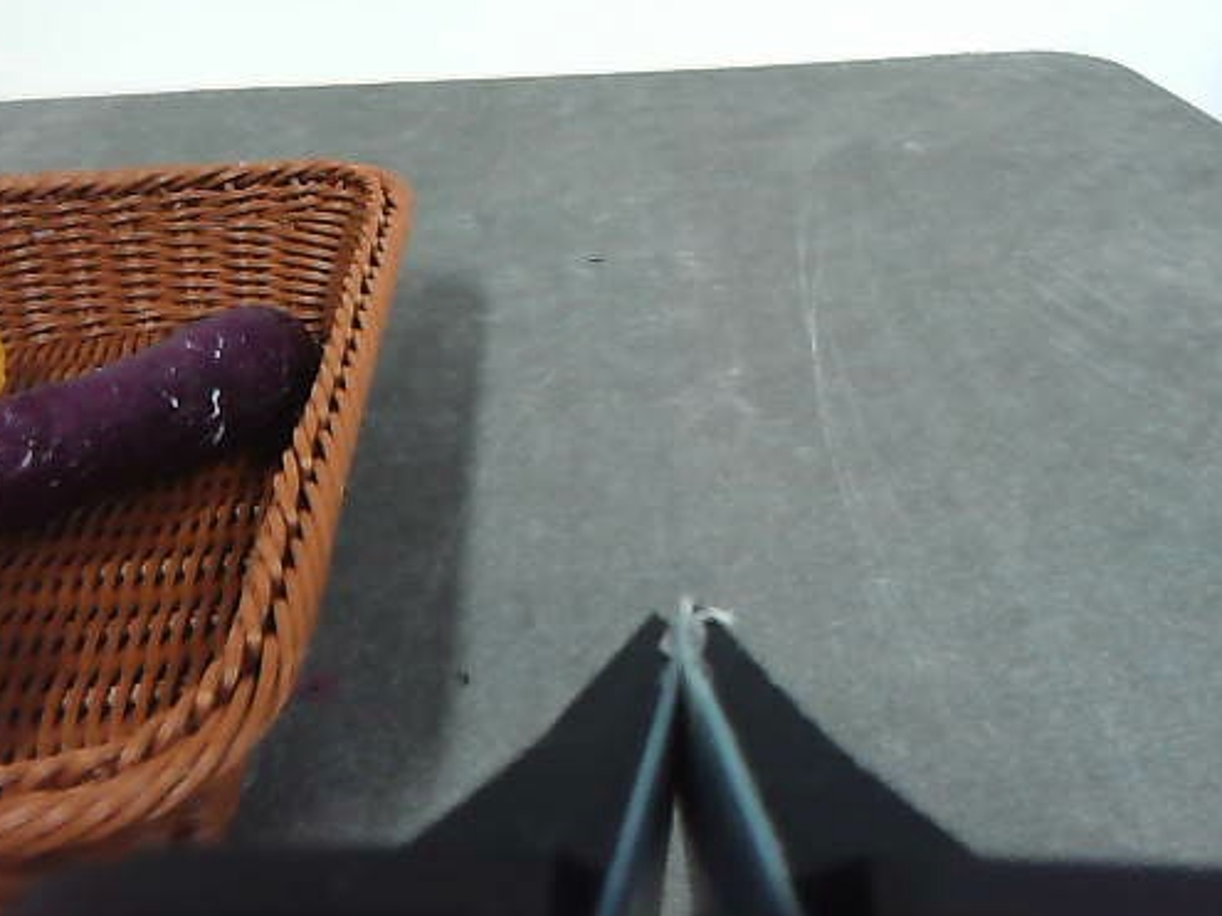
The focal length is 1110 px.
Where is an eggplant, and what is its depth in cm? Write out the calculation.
Position in the image: (220, 388)
Edges: (76, 378), (115, 490)
Span in the image = sqrt((115 - 76)^2 + (490 - 378)^2) = 119 px
True span ≈ 3.1 cm
Depth = focal length * true span / span in the image = 1110 * 3.1 / 119 = 28.9 cm
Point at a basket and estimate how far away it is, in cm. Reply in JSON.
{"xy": [139, 630], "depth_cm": 28.1}
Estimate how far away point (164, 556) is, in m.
0.304
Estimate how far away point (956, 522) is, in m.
0.337
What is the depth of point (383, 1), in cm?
67.5
